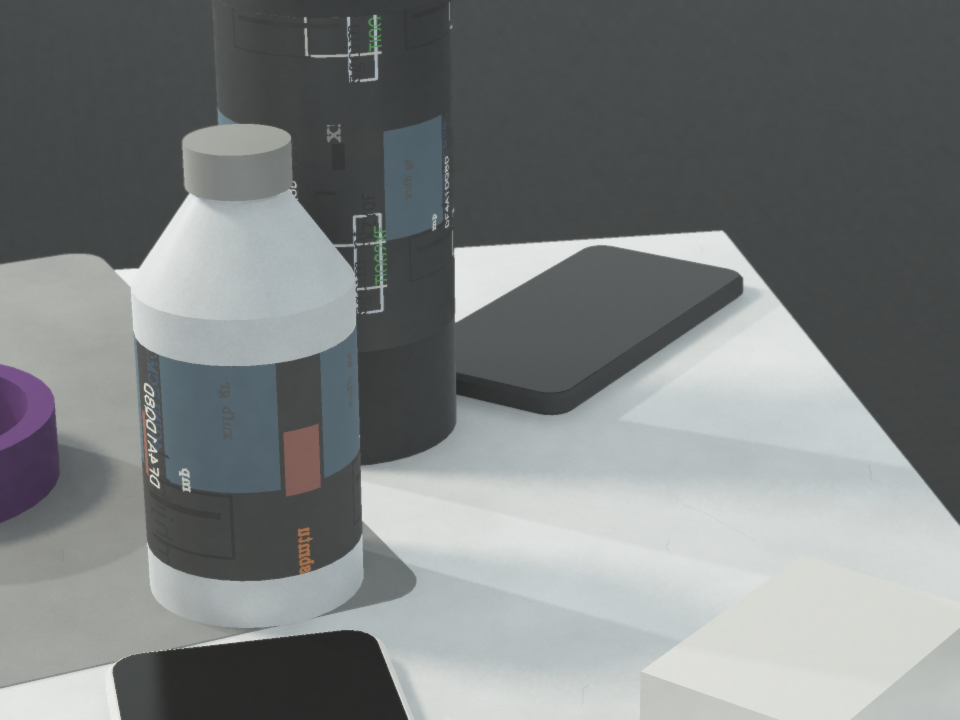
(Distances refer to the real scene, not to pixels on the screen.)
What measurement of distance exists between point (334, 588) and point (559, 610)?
0.065m

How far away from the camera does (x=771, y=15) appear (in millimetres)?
4014

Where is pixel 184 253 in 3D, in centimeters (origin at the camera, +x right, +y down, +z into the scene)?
(-8.1, -2.9, 67.9)

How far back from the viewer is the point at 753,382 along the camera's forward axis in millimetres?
873

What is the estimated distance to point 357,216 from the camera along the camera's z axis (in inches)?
30.56

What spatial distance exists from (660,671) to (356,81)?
24.3cm

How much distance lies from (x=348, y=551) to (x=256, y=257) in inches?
3.78

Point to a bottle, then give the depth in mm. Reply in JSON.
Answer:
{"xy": [248, 394], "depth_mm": 679}

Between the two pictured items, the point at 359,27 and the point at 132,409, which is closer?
the point at 359,27

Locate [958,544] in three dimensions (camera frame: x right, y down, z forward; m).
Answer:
(0.146, 0.056, 0.753)

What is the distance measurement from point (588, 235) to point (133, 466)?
7.319ft

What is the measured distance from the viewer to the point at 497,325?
2.964ft

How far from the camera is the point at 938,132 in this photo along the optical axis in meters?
3.405

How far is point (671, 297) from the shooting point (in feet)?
3.047

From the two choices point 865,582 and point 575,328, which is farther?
point 575,328

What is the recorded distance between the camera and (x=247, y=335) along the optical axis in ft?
2.206

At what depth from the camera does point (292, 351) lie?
67.8 centimetres
